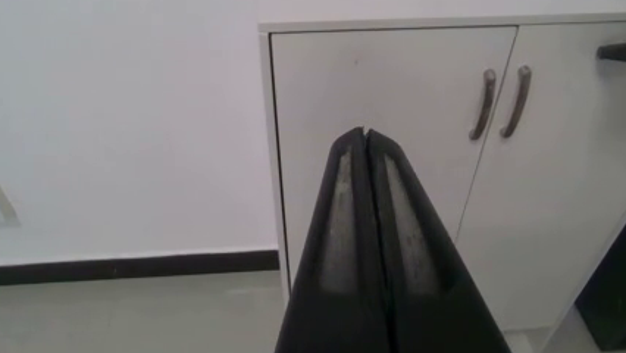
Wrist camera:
I want to know how far the cabinet seen at (388, 87) is from the camera. 48.7 centimetres
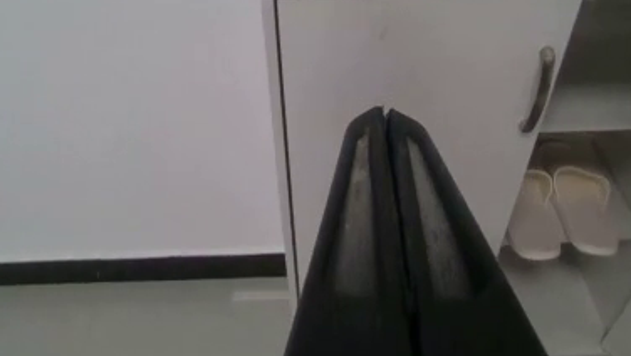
I want to know how far point (470, 89) is from the camera. 46.8 centimetres
